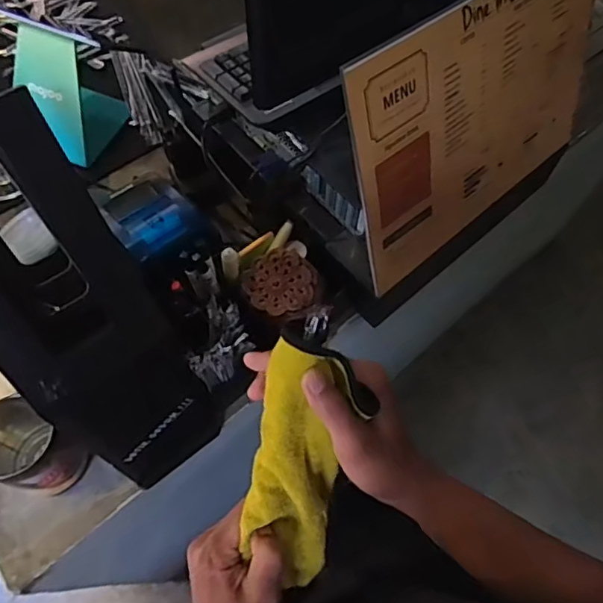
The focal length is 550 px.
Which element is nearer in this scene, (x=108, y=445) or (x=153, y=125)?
(x=108, y=445)

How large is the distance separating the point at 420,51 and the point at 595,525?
144.8cm

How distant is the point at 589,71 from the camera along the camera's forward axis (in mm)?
1022

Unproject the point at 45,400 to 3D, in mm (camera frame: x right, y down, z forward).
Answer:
(-185, 71, 416)

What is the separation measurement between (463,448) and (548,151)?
1076 mm

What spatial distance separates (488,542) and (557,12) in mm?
596

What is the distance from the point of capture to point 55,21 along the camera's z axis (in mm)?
1001

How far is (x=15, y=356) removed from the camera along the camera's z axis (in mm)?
397

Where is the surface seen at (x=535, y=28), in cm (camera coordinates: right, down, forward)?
(27.2, -31.7, 60.0)

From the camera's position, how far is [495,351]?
1.704 meters

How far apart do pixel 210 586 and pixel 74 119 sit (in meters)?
0.703

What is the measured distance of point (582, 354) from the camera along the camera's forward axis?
171.6cm

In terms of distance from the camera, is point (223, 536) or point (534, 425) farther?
point (534, 425)

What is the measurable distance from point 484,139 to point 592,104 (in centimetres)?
65.0

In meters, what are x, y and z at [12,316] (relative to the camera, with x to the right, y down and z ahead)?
(-0.198, 0.009, 0.391)

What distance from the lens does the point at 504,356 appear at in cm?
170.1

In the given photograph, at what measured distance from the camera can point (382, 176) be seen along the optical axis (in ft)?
1.840

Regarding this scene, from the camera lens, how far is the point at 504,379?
5.537ft

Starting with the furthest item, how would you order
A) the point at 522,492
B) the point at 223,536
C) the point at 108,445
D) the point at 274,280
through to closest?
the point at 522,492 → the point at 274,280 → the point at 108,445 → the point at 223,536

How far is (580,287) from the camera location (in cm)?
173.3

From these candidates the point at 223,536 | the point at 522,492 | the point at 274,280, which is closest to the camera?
the point at 223,536

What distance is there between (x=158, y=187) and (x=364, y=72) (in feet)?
1.343

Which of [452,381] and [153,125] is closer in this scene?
[153,125]
